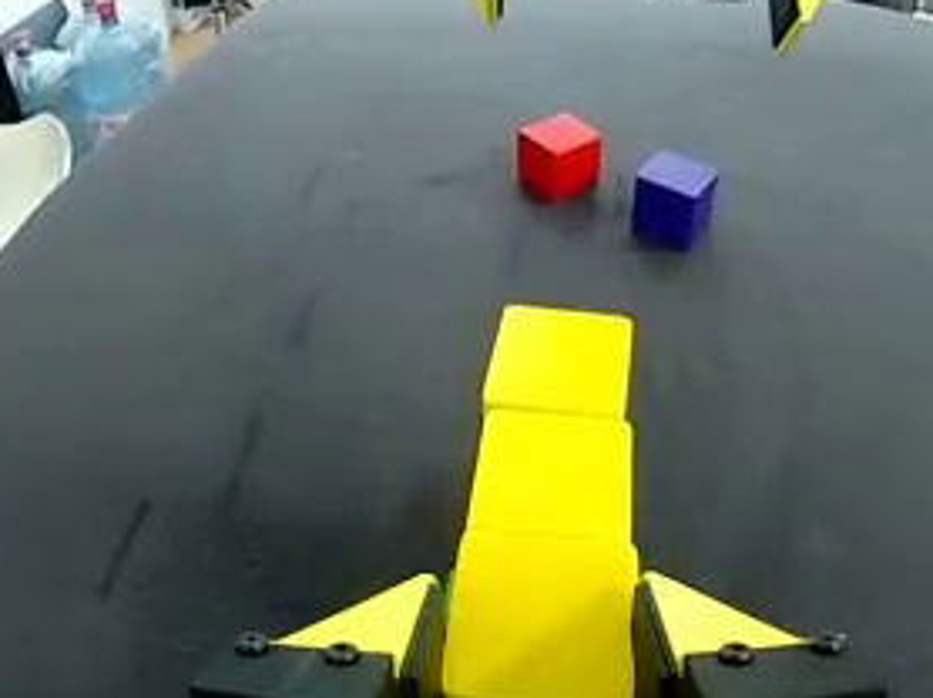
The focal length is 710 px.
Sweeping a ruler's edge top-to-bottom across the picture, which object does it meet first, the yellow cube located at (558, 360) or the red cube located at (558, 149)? the red cube
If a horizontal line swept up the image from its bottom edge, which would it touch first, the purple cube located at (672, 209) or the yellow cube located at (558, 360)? the yellow cube
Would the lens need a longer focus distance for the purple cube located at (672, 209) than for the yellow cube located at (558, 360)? yes
